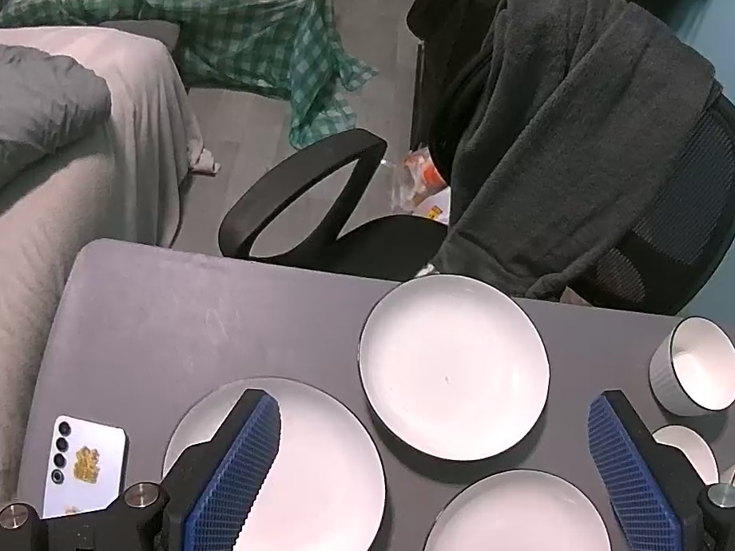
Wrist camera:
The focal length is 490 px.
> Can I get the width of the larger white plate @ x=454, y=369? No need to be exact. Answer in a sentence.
That'd be about 17 cm.
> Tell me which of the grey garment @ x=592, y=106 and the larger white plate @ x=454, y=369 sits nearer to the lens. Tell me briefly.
The larger white plate, I think.
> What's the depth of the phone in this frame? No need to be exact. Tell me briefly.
Looks like 29 cm.
